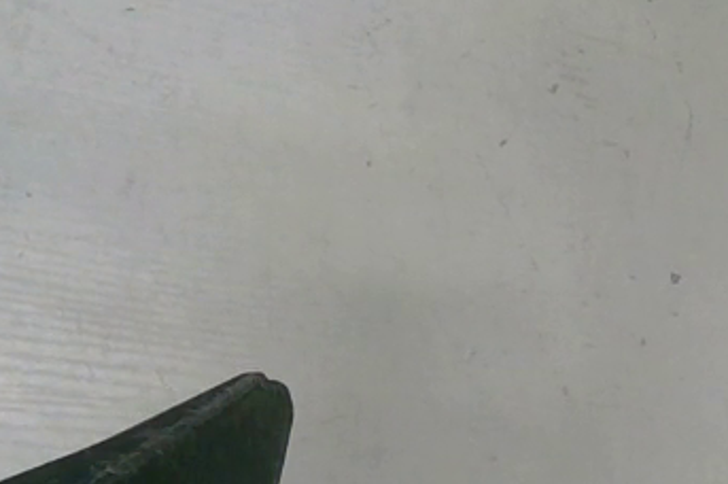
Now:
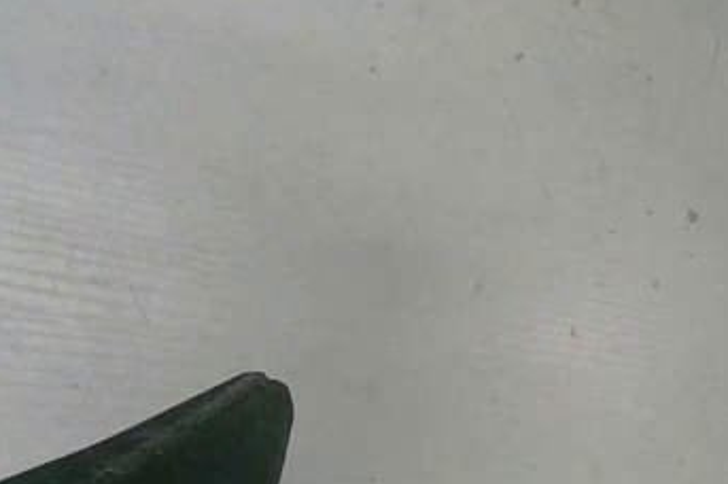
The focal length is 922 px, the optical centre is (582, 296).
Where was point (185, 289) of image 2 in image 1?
[206, 370]
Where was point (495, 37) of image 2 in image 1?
[480, 126]
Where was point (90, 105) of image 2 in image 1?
[118, 211]
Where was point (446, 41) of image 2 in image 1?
[435, 133]
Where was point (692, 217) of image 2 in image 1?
[674, 278]
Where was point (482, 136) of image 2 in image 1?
[472, 217]
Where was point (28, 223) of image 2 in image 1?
[67, 319]
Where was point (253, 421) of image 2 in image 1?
on the gripper
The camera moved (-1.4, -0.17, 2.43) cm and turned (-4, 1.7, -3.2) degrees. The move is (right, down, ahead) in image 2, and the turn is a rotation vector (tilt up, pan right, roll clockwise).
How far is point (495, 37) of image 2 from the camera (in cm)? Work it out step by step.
Match in image 1: (480, 126)
Lens distortion: small
Corrected for the turn = (480, 126) rotated by (4, -1.7, 3.2) degrees = (462, 51)
Shift in x = 462 - 495 = -33 px
Pixels from centre = 462 - 582 = -120 px
Depth = (focal length × move right - pixels from centre × move ahead) / shift = (922 × (-1.4) - (-120) × 2.43) / (-33) = (-1290.8 - (-291.6)) / (-33) = -999.2 / (-33) = 30.3 cm
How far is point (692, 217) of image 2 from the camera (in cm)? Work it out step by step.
Match in image 1: (674, 278)
Lens distortion: small
Corrected for the turn = (674, 278) rotated by (4, -1.7, 3.2) degrees = (649, 218)
Shift in x = 649 - 692 = -43 px
Pixels from centre = 649 - 582 = 67 px
Depth = (focal length × move right - pixels from centre × move ahead) / shift = (922 × (-1.4) - 67 × 2.43) / (-43) = (-1290.8 - 162.81) / (-43) = -1453.61 / (-43) = 33.8 cm
